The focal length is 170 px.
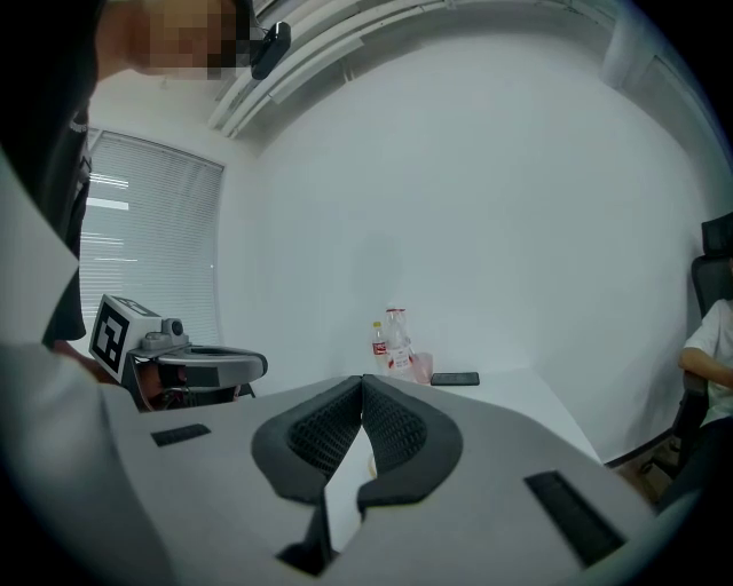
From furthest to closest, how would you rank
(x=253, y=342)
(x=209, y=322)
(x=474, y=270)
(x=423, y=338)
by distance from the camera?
(x=253, y=342), (x=209, y=322), (x=423, y=338), (x=474, y=270)

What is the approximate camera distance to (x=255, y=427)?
4.6cm

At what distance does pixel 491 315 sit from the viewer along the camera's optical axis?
513 mm

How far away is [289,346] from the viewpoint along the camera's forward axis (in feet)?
3.139

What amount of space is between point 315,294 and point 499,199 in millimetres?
887

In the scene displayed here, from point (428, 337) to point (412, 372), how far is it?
14.8 cm

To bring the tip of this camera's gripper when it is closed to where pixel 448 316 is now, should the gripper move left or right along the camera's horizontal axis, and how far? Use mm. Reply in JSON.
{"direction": "right", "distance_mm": 310}

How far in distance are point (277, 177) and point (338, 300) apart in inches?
40.79

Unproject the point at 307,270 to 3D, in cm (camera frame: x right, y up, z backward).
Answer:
(-29.7, 11.4, -88.2)

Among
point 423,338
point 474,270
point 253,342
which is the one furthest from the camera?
point 253,342

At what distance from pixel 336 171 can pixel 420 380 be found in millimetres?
1060

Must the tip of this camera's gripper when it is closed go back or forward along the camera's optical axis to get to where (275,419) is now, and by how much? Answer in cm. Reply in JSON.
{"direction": "back", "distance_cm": 5.4}

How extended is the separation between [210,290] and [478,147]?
164.9 cm

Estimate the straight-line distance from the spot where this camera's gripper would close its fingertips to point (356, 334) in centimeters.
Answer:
65.5

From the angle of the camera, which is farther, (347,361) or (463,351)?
(347,361)

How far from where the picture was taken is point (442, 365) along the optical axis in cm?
59.3

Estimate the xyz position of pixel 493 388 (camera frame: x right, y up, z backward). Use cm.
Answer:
(40.1, -29.9, -42.3)

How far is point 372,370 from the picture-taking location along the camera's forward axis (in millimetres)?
716

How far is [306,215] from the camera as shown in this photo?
892mm

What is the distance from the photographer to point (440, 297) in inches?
23.38

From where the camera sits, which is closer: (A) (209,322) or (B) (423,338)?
(B) (423,338)

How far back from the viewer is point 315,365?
0.860 m

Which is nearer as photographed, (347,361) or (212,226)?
(347,361)

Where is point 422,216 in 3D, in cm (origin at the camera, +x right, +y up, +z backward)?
(22.3, 29.0, -61.4)

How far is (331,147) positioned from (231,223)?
91.7 cm

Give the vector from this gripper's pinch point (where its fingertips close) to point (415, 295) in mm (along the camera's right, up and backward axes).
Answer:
(200, 40, -529)

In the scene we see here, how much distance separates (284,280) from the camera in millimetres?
971
